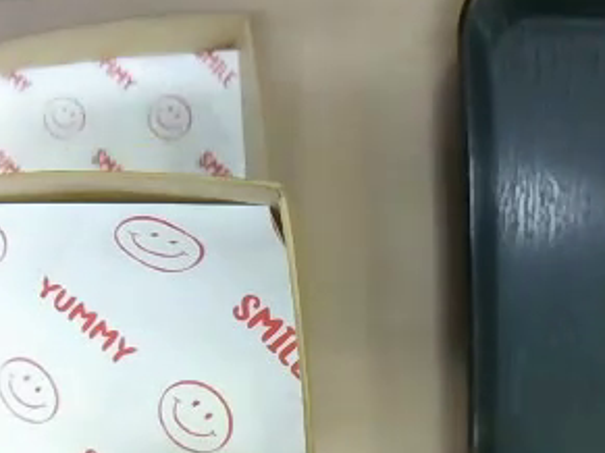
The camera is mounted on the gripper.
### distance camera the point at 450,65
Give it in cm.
Approx. 30.6 centimetres

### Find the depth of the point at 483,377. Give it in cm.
Approx. 31.4 centimetres

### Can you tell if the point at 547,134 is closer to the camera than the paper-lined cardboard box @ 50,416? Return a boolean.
False

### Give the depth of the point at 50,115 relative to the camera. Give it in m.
Approx. 0.304 metres

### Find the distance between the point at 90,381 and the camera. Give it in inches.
Approx. 5.9 inches

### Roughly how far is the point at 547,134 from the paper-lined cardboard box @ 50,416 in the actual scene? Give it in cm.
Approx. 23.3 centimetres

